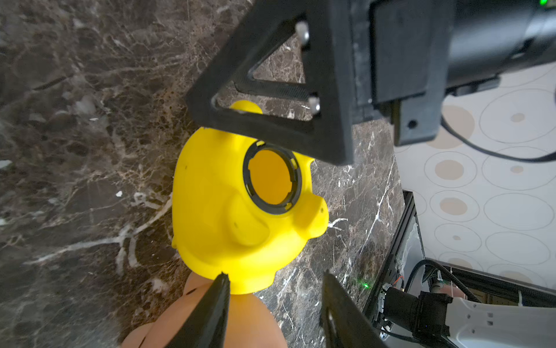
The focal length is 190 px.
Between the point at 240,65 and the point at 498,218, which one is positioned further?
the point at 498,218

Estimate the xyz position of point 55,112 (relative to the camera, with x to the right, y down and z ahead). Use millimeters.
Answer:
(-142, -37, 125)

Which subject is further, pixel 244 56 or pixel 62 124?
pixel 62 124

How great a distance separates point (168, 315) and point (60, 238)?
84 millimetres

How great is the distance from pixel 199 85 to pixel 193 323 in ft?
0.287

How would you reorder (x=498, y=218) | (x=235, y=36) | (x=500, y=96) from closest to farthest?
(x=235, y=36)
(x=500, y=96)
(x=498, y=218)

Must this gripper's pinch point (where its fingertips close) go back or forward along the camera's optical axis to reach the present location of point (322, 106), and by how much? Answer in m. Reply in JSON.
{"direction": "back", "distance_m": 0.027}

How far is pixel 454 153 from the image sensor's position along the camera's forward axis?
1.576ft

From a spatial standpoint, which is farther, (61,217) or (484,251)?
(484,251)

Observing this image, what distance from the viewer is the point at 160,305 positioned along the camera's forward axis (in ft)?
0.535

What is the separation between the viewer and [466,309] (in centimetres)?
30.5

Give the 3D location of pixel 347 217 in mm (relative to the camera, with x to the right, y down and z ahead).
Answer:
(133, 74, 355)

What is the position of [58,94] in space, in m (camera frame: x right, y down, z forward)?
(-0.141, -0.049, 0.126)

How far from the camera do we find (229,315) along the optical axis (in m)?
0.129

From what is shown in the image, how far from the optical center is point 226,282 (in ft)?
0.289

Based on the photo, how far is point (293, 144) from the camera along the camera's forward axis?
8.4 centimetres

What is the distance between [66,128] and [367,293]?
0.509 meters

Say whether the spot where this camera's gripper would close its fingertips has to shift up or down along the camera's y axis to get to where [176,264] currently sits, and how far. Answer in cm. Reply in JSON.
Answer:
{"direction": "down", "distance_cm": 2.4}

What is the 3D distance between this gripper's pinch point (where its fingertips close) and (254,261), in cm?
2.7

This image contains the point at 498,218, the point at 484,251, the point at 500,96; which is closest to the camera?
the point at 500,96

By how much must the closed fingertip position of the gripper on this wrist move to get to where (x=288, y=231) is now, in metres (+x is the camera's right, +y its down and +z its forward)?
(0.008, -0.016, 0.028)

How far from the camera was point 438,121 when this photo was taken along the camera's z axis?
0.066 metres

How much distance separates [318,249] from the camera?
301 millimetres

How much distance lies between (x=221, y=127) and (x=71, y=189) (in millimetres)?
119

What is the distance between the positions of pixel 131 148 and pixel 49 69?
0.200ft

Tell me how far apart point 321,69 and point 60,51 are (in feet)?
0.570

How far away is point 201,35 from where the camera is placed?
185mm
